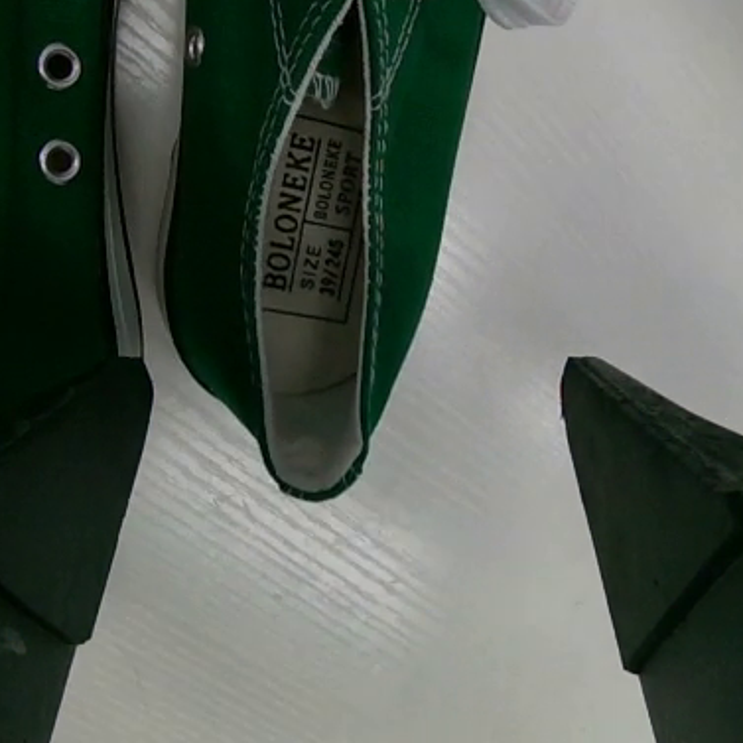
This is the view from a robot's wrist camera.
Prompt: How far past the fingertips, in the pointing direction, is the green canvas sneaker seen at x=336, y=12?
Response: 3.1cm

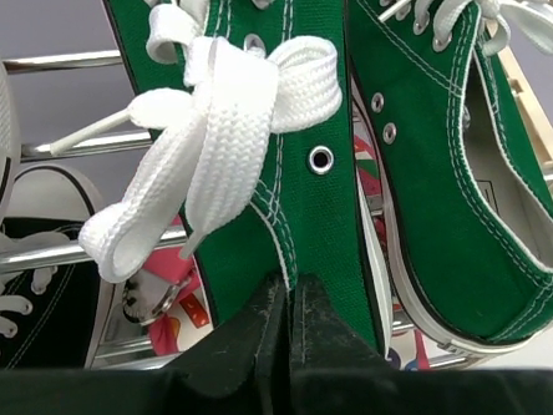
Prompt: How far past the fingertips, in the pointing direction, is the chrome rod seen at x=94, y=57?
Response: 14.8cm

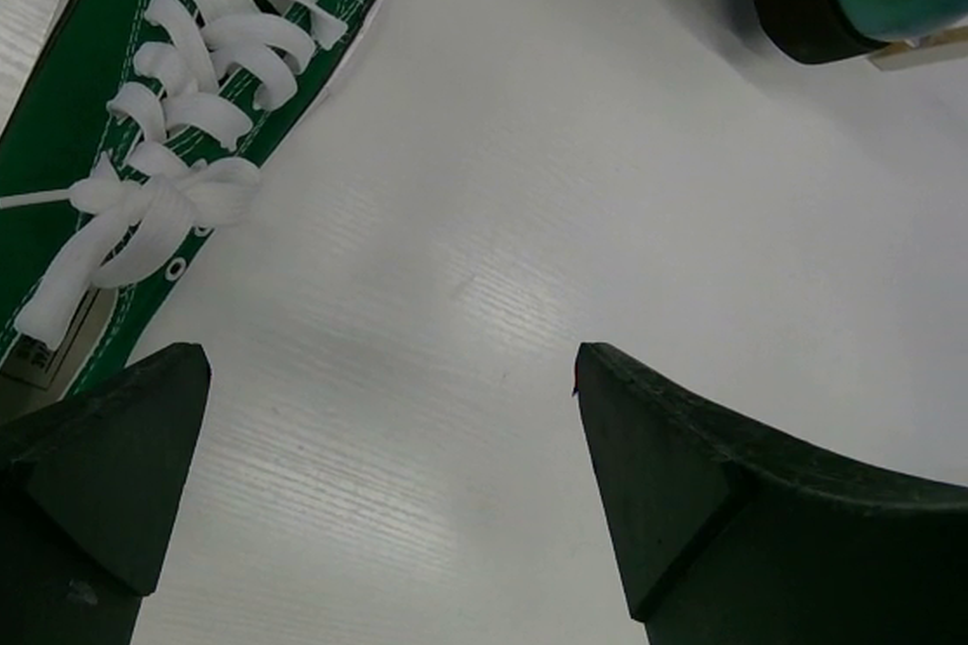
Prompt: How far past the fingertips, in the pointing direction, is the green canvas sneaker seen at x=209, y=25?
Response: 10.4cm

